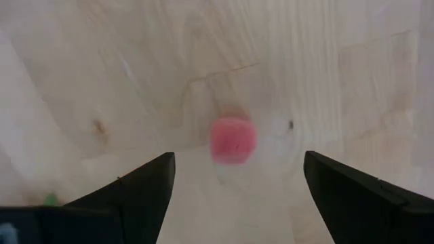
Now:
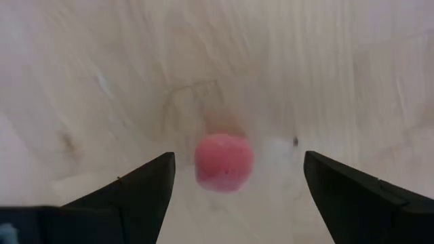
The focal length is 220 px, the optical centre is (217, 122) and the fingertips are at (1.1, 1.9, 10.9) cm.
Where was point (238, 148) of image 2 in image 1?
[243, 129]
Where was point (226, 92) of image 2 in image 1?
[234, 82]
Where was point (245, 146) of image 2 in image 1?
[249, 127]
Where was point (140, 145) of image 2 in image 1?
[161, 128]
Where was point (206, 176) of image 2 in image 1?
[218, 153]
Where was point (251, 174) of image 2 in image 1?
[254, 151]
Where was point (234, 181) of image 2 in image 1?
[241, 157]
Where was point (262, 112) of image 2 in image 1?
[263, 99]
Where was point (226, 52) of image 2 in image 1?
[235, 49]
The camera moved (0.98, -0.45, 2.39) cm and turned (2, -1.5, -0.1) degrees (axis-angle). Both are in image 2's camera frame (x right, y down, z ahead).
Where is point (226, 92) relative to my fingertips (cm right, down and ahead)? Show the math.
In image 1: (234, 82)
Lens distortion: small
With the camera's turn undone = (234, 82) rotated by (-2, 1.5, 0.1) degrees = (240, 90)
Parallax in x = 240 - 226 = 14 px
Pixels from centre = 240 - 217 = 23 px
Depth = (focal length × move right - pixels from centre × move ahead) / parallax = (220 × 0.98 - 23 × 2.39) / 14 = (215.6 - 54.97) / 14 = 160.63 / 14 = 11.5 cm
Right of the camera = (x - centre x) × depth / focal length = (226 - 217) × 11.5 / 220 = 0.5 cm
Down from the camera = (y - centre y) × depth / focal length = (92 - 122) × 11.5 / 220 = -1.6 cm
Offset = (right, down, depth) - fingertips = (0.5, -1.6, 11.5) - (1.1, 1.9, 10.9) = (-0.6, -3.5, 0.6) cm
Between the fingers? no
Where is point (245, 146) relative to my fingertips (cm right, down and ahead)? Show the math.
In image 1: (249, 127)
Lens distortion: small
With the camera's turn undone = (249, 127) rotated by (-2, 1.5, 0.1) degrees = (255, 135)
Parallax in y = 135 - 146 = -11 px
Pixels from centre = 135 - 122 = 13 px
Depth = (focal length × move down - pixels from centre × move ahead) / parallax = (220 × (-0.45) - 13 × 2.39) / (-11) = (-99 - 31.07) / (-11) = -130.07 / (-11) = 11.8 cm
Right of the camera = (x - centre x) × depth / focal length = (245 - 217) × 11.8 / 220 = 1.5 cm
Down from the camera = (y - centre y) × depth / focal length = (146 - 122) × 11.8 / 220 = 1.3 cm
Offset = (right, down, depth) - fingertips = (1.5, 1.3, 11.8) - (1.1, 1.9, 10.9) = (0.4, -0.6, 0.9) cm
Between the fingers? maybe
